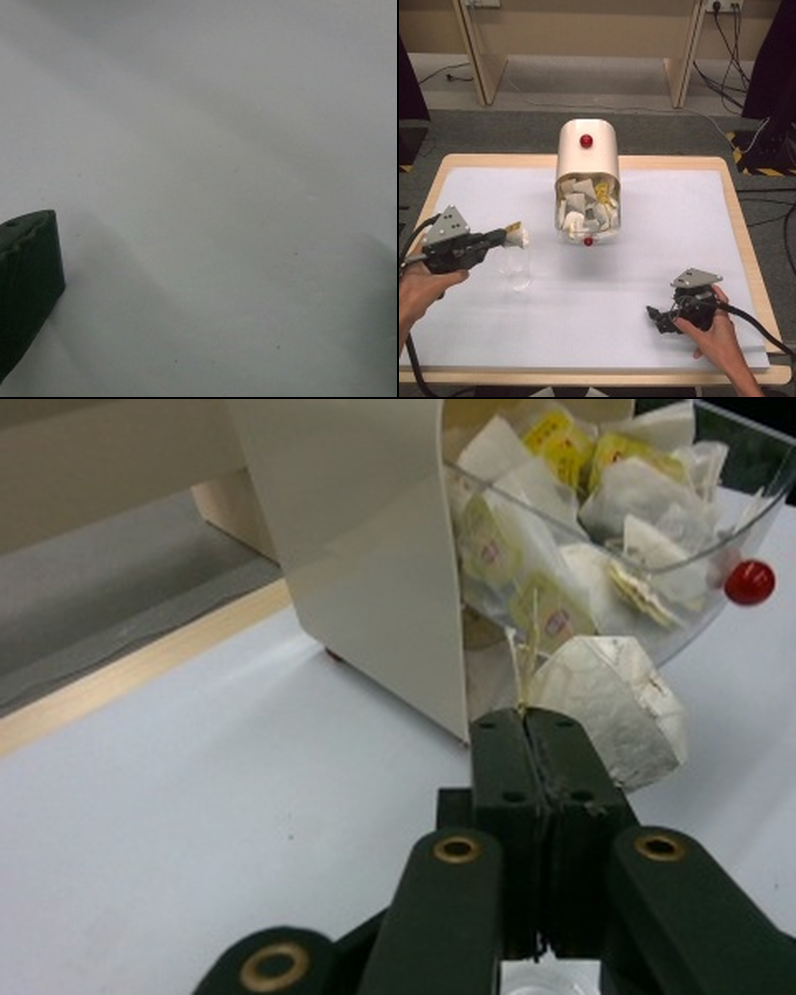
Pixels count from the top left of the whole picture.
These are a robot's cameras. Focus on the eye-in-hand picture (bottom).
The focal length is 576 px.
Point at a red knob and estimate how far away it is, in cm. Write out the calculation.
Pixel: (749, 582)
Edge pixels: (751, 560), (751, 605)
Size in pixels = 605 − 560 = 45 px
Actual size ≈ 1.6 cm
Distance = focal length × actual size ÷ size in pixels = 576 × 1.6 ÷ 45 = 20.5 cm
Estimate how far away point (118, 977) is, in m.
0.244
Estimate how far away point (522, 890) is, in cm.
8.0
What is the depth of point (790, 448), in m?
0.230
